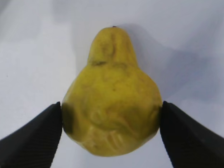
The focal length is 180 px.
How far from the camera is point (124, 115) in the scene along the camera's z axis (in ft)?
0.328

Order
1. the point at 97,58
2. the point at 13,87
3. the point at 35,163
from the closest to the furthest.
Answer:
the point at 35,163
the point at 97,58
the point at 13,87

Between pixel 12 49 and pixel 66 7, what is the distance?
0.185 ft

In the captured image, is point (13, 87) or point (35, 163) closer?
point (35, 163)

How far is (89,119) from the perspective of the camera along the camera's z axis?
3.91 inches

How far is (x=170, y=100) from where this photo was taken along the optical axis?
0.180 m

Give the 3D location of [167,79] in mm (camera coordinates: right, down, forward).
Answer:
(54, -5, 172)

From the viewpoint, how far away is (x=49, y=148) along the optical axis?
10.0 centimetres

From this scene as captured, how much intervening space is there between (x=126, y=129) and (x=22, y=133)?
5.3 cm

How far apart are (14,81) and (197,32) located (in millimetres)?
170

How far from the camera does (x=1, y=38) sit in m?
0.140

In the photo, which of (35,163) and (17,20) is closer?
(35,163)

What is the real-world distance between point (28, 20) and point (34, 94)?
0.063 meters

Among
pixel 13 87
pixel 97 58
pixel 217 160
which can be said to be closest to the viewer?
pixel 217 160

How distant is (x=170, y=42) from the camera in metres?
0.160

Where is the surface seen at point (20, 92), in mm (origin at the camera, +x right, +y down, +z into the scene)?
(-82, 7, 160)

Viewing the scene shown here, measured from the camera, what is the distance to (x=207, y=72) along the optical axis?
0.571ft

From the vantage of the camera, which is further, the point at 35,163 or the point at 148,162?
the point at 148,162

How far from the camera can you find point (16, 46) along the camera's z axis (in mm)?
144

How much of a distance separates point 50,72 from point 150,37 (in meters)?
0.093

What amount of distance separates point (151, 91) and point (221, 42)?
0.339 ft

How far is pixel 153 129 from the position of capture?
11.2 cm

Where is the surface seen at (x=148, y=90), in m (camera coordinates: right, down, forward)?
(0.023, 0.004, 0.111)
